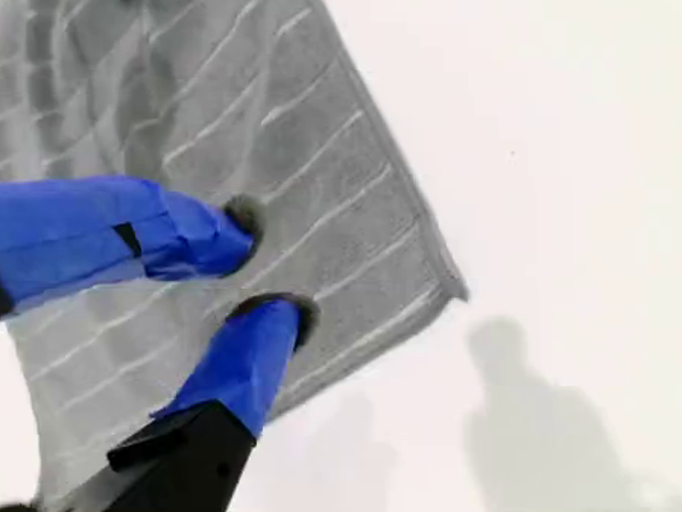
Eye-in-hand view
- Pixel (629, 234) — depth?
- 20.6 centimeters
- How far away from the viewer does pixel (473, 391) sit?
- 23.9 centimeters
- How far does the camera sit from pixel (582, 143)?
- 21.3 centimeters
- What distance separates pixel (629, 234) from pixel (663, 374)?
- 4.2 centimeters
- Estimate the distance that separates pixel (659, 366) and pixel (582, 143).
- 7.1 centimeters
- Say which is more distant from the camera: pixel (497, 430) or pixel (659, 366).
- pixel (497, 430)
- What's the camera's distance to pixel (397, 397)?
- 25.8 centimeters
